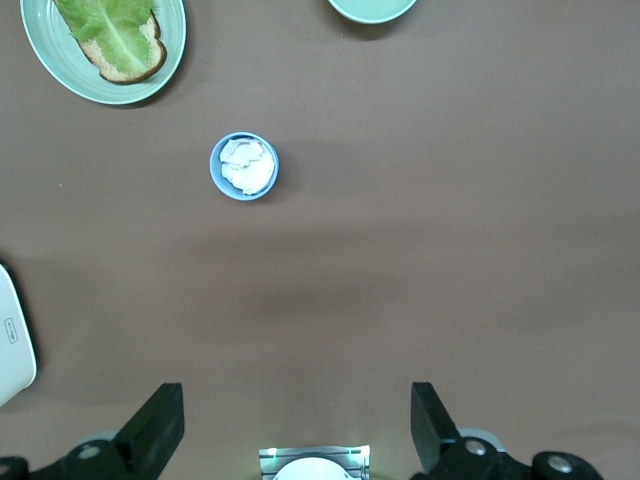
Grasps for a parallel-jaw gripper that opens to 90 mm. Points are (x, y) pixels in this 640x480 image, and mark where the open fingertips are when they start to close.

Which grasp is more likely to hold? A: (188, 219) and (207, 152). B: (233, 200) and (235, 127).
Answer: B

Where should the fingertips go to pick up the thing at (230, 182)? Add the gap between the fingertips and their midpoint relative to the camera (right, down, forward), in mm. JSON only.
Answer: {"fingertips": [[215, 141], [259, 202]], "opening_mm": 90, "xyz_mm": [-106, -89, 482]}

